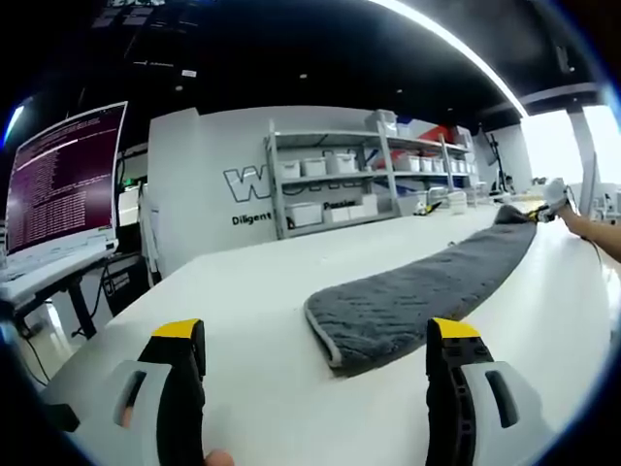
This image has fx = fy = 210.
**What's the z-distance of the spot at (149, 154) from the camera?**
192 centimetres.

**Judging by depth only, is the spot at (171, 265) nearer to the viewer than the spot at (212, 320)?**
No.

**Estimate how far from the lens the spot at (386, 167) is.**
250 centimetres.

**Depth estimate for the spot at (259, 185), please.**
265 centimetres.

